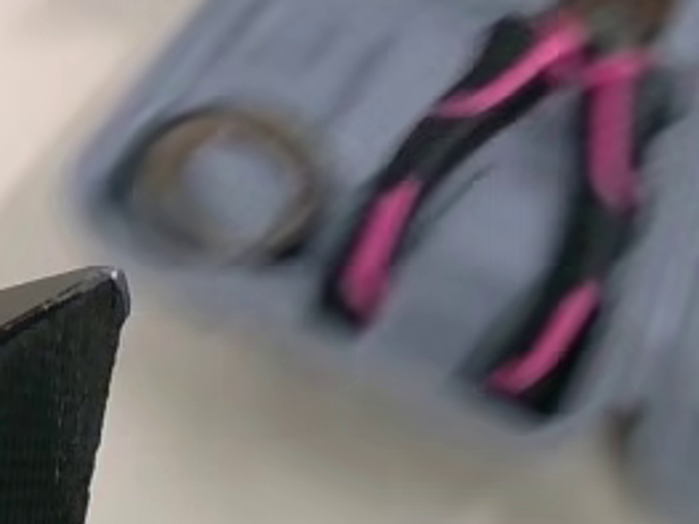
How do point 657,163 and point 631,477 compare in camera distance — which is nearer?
point 631,477

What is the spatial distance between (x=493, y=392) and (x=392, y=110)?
0.070 metres

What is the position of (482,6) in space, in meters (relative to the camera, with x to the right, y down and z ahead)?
(0.034, -0.065, 0.262)

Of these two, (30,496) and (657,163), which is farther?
(657,163)

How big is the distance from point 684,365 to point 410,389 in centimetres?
5.9

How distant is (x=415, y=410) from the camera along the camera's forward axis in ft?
0.673

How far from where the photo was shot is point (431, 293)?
22.4 centimetres

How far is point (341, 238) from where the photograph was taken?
0.732 ft

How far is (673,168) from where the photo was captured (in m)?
0.243

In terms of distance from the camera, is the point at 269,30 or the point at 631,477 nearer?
the point at 631,477

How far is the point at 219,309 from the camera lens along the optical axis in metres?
0.218

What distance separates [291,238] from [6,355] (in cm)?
14.7

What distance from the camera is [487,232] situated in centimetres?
23.3

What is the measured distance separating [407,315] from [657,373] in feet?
0.172

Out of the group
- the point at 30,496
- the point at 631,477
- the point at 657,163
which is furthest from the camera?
the point at 657,163

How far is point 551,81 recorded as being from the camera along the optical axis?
254 millimetres

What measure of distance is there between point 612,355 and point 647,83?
0.259 feet

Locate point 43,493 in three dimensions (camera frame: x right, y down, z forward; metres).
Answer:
(-0.023, 0.018, 0.081)

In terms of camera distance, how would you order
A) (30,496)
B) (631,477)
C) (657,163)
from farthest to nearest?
(657,163) → (631,477) → (30,496)

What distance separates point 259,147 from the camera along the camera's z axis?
0.767ft

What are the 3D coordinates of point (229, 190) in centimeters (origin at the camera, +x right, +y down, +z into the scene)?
(-2.6, -1.6, 22.8)

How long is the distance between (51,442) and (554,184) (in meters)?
0.177

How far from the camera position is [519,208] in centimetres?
23.7
